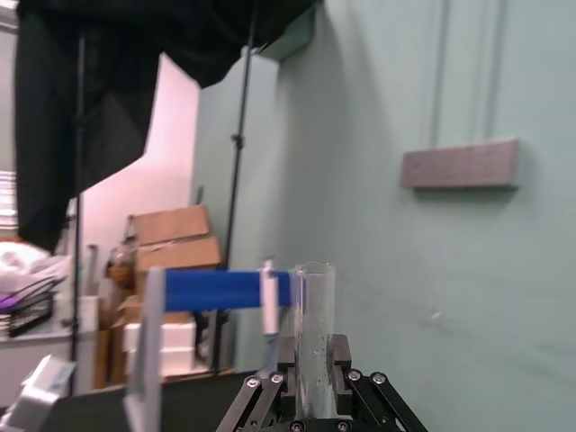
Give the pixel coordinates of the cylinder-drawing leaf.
No cylinder-drawing leaf visible.
